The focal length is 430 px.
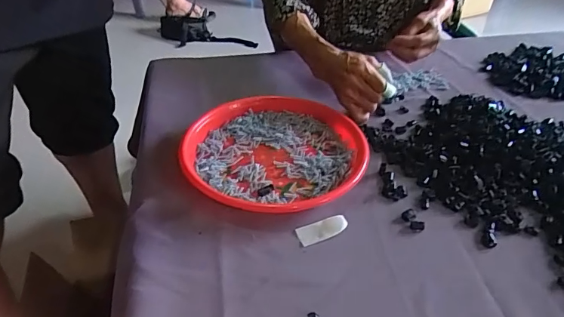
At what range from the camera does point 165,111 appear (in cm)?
78.3

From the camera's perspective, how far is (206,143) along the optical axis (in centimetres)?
59.1

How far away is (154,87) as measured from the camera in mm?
778

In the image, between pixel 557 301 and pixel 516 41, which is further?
pixel 516 41

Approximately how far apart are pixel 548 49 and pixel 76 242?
95.6cm

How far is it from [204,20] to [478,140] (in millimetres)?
1895

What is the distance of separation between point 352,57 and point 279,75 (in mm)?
188

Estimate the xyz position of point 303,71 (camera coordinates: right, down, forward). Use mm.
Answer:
(38, -153, 747)

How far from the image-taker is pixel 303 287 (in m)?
0.420

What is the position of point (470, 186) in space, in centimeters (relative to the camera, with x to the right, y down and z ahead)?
(22.5, 3.4, 51.3)

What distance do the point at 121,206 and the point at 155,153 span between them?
527mm

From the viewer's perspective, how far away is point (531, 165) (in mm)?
529

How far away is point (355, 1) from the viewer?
81.0cm

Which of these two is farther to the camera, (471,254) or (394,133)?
(394,133)

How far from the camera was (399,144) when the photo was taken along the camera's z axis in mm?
594

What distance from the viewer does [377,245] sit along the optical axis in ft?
1.497

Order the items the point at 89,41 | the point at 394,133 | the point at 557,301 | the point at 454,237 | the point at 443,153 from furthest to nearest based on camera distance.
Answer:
the point at 89,41 → the point at 394,133 → the point at 443,153 → the point at 454,237 → the point at 557,301

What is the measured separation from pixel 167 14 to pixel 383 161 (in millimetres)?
1925

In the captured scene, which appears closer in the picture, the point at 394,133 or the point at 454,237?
the point at 454,237

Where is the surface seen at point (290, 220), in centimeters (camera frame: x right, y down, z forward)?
(0.9, 7.1, 48.9)

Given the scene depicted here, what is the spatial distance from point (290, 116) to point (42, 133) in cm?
54.9

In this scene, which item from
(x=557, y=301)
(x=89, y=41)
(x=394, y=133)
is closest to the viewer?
(x=557, y=301)

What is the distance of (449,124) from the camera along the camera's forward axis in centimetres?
59.1
